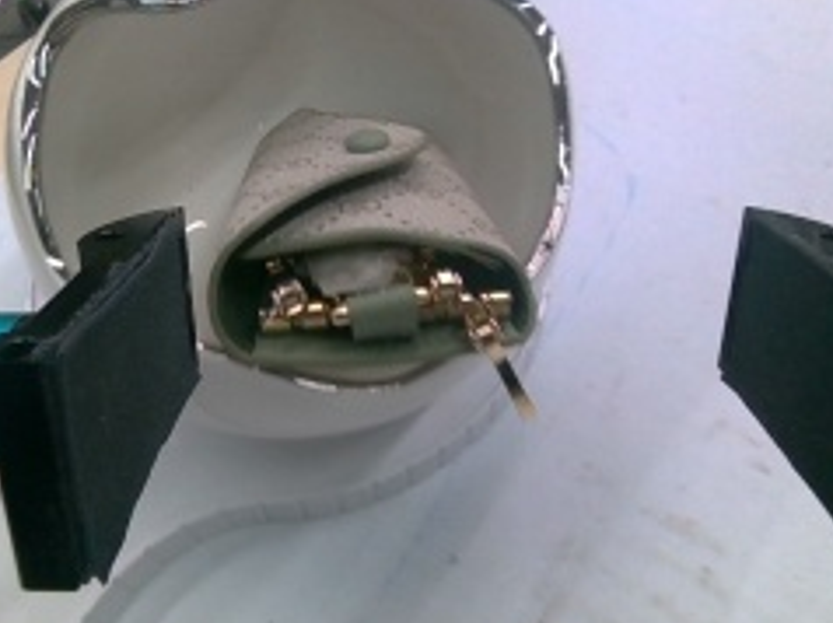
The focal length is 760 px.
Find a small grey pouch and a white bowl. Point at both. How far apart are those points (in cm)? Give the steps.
Small grey pouch: pixel (362, 257), depth: about 14.2 cm
White bowl: pixel (281, 5), depth: about 21.3 cm
Difference in the image plane: about 7.5 cm
Depth difference = 21.3 - 14.2 = 7.1 cm
Total distance = sqrt(difference in the image plane^2 + depth difference^2) = sqrt(7.5^2 + 7.1^2) = 10.3 cm
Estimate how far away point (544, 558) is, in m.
0.201
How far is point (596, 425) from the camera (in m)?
0.221
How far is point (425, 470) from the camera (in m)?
0.212
